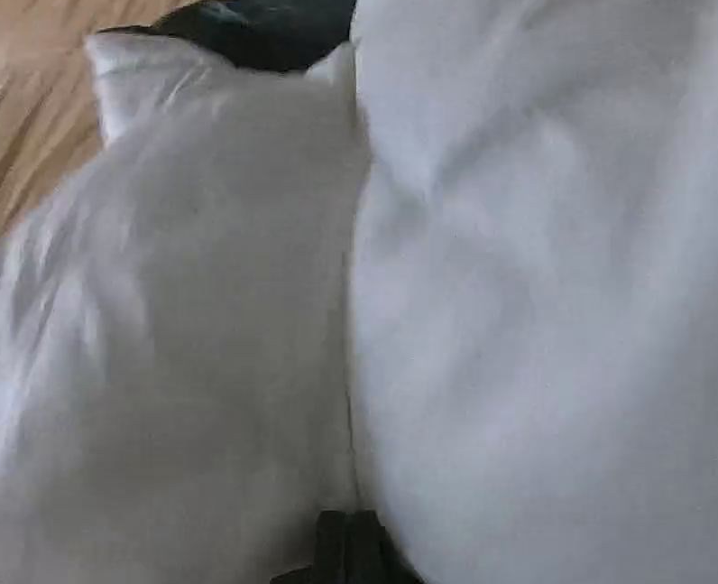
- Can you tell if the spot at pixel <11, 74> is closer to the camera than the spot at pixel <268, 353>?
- no
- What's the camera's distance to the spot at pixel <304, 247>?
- about 14.3 centimetres
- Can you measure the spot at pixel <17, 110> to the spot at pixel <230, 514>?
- about 48.8 centimetres
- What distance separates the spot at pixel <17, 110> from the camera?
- about 43.1 centimetres
